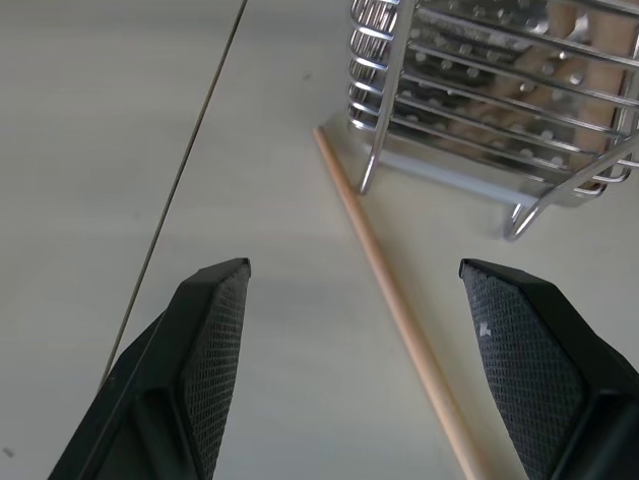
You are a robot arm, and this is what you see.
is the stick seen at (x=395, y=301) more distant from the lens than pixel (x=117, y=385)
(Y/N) Y.
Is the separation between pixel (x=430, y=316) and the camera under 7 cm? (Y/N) N.
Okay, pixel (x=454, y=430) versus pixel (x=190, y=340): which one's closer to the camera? Pixel (x=190, y=340).
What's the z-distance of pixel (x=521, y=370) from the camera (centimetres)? Roughly 7.5 cm.
